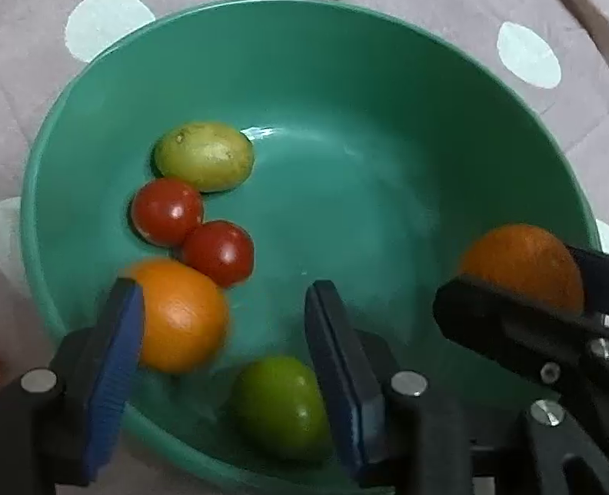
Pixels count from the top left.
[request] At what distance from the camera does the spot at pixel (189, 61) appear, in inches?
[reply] 7.8in
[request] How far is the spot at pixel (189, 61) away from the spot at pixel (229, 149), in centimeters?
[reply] 4.5cm
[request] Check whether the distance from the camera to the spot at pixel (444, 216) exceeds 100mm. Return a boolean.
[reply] True
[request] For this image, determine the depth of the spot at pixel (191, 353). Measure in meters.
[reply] 0.149m
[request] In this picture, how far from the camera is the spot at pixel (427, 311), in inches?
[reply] 8.6in
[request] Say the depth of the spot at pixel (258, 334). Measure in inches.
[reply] 7.8in
